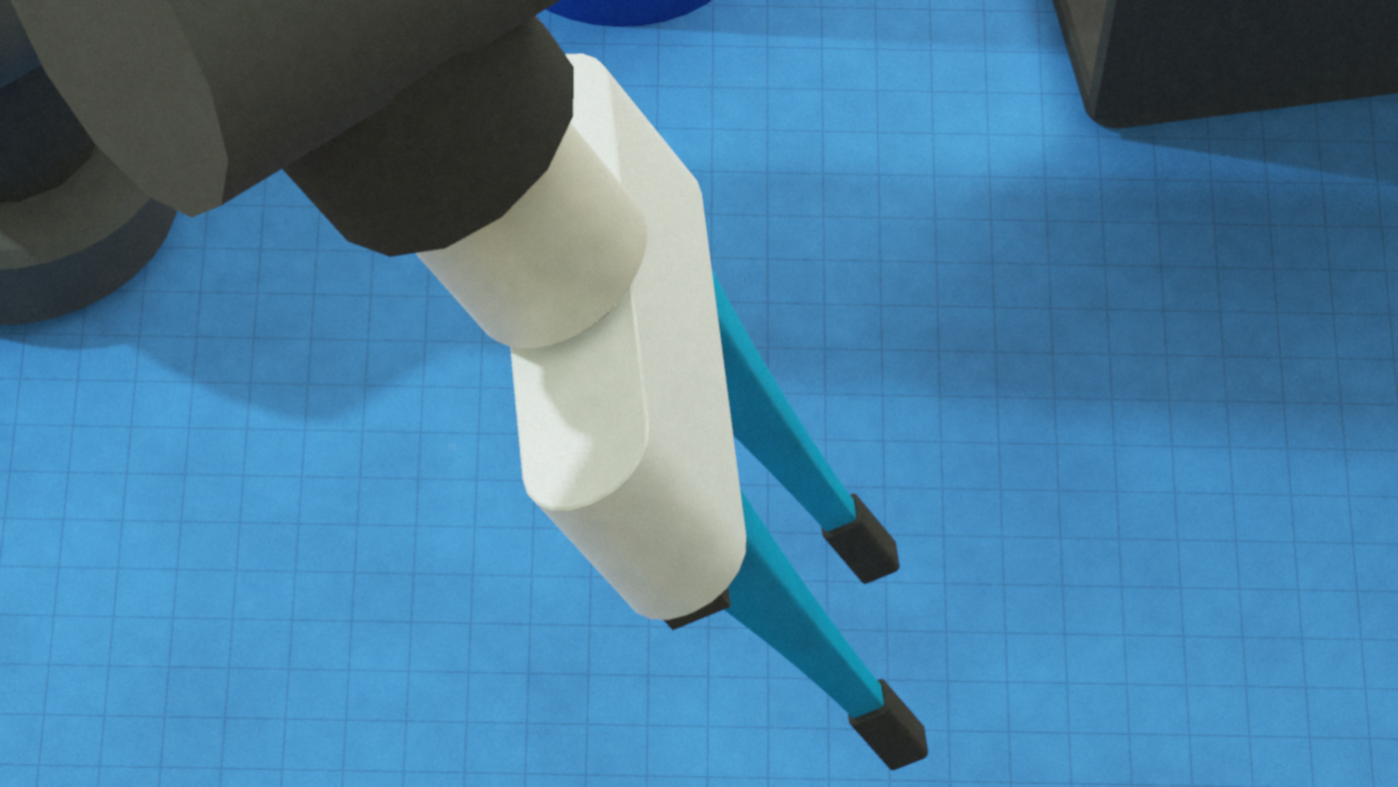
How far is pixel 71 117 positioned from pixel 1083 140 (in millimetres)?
321

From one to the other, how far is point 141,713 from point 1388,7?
17.54 inches

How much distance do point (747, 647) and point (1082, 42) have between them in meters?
0.25

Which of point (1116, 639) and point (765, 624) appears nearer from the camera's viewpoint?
point (765, 624)

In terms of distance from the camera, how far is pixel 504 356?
1.59 meters

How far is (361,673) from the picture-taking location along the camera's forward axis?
1.52 metres

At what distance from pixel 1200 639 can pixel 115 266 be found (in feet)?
1.15

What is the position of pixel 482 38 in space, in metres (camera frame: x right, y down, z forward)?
(-0.045, -0.074, 1.085)

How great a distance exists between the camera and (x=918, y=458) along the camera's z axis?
157.0 centimetres

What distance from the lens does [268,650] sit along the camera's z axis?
152.2cm

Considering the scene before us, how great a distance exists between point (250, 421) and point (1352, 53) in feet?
1.20

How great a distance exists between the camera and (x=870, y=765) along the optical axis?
150.2 centimetres

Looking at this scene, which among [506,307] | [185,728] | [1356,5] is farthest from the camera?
[1356,5]

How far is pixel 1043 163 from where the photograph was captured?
1.64 m

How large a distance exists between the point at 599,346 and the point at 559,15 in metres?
0.54

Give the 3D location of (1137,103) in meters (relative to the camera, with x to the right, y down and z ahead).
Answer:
(0.138, -0.091, 1.639)

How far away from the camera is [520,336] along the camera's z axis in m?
1.15

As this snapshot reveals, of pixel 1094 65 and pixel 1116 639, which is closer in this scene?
pixel 1116 639

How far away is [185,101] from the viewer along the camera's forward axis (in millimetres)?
1047

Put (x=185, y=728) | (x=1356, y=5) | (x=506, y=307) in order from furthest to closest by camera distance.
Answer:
(x=1356, y=5)
(x=185, y=728)
(x=506, y=307)

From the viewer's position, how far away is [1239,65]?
1.63 meters

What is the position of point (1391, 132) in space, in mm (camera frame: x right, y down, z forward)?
(220, -83, 1653)
